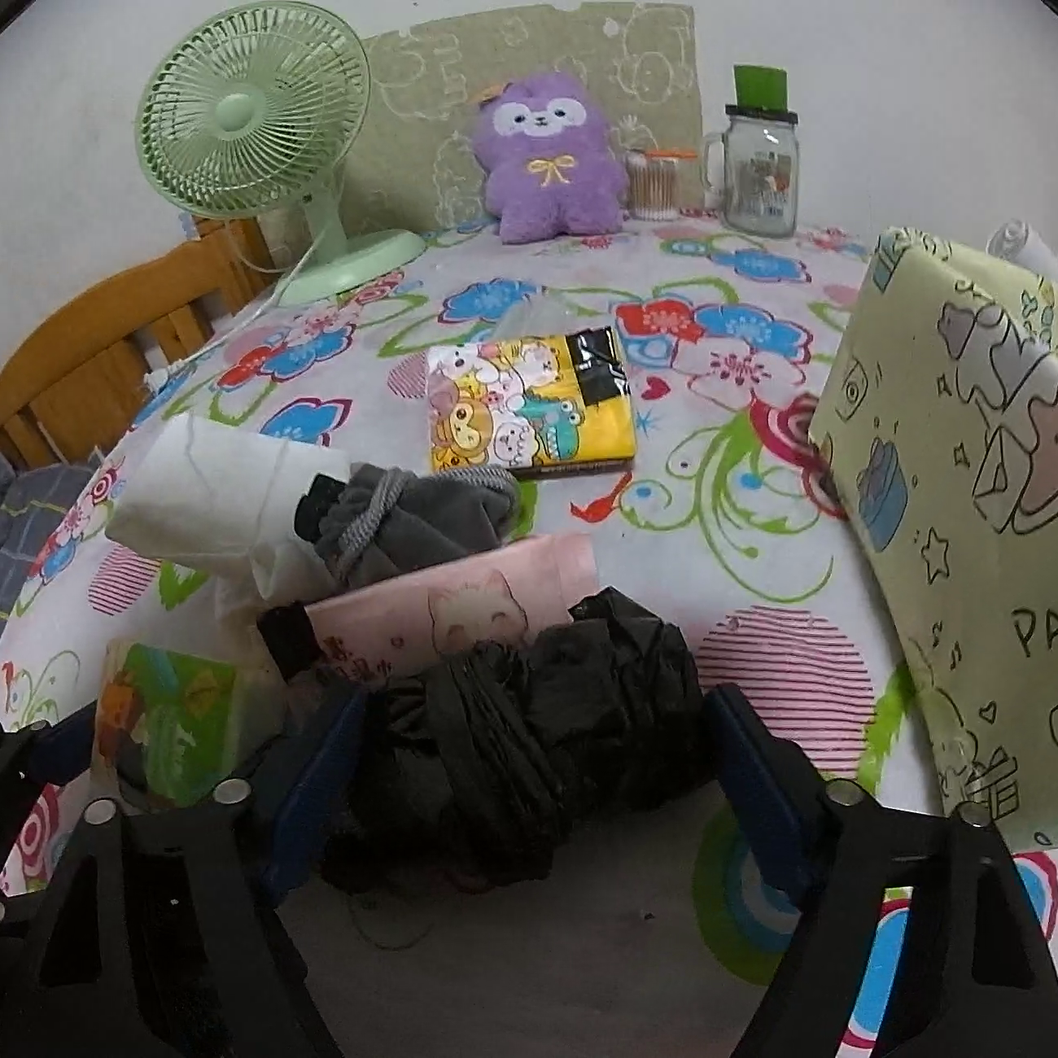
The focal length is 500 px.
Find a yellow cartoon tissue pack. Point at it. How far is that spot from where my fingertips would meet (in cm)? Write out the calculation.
Where the fingertips would meet: at (541, 695), depth ≈ 12.9 cm
Yellow cartoon tissue pack: at (531, 408), depth ≈ 17.2 cm
Forward = object depth − fingertip depth = 17.2 − 12.9 = 4.3 cm
Right of the fingertips ≈ -0.3 cm
Down from the fingertips ≈ -8.9 cm
Total distance = √(forward² + right² + down²) = √(4.3² + (-0.3)² + (-8.9)²) = 9.9 cm
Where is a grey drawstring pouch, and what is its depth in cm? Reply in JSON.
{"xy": [413, 522], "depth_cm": 13.7}
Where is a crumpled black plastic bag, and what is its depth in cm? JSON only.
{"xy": [559, 717], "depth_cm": 9.6}
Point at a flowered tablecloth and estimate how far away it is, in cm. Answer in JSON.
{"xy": [706, 489], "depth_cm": 17.5}
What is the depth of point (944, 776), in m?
0.091
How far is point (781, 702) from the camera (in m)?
0.122
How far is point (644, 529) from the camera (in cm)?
16.7
